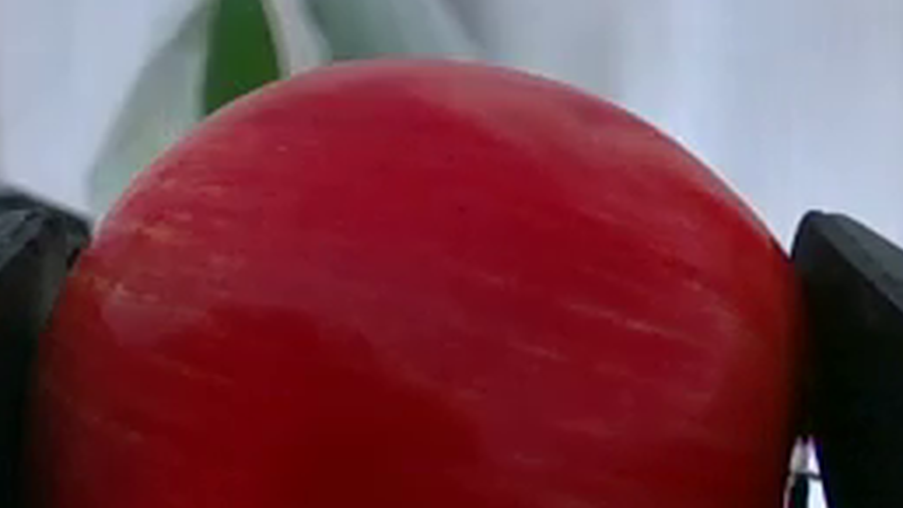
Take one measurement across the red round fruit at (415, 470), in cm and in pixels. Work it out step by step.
True size ≈ 6.4 cm
Endpoints: (31, 436), (780, 504)
Size in pixels = √((780 - 31)² + (504 - 436)²) = 752 px
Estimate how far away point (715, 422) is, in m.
0.109
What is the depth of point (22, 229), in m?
0.137
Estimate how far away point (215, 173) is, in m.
0.120
